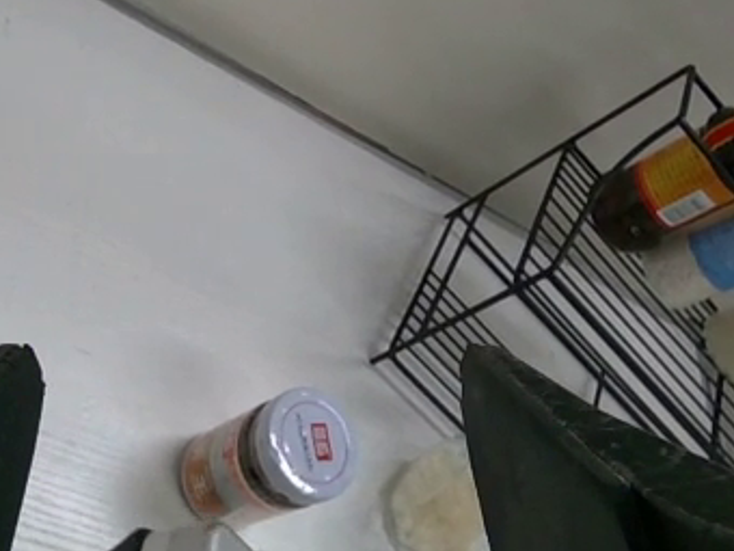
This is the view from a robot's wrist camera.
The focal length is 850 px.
- point (484, 137) z-depth (cm): 78
- range point (454, 327) to point (385, 171) (cm): 15
- camera range gap point (454, 327) over point (5, 478) (cm): 59
